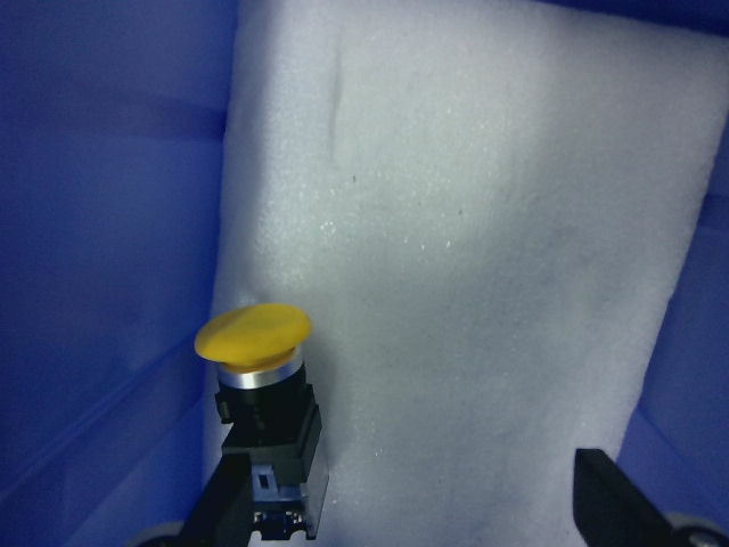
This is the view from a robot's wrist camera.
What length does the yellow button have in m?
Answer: 0.039 m
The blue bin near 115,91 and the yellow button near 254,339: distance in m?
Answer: 0.083 m
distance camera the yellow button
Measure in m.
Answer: 0.173 m
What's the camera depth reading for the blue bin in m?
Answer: 0.129 m
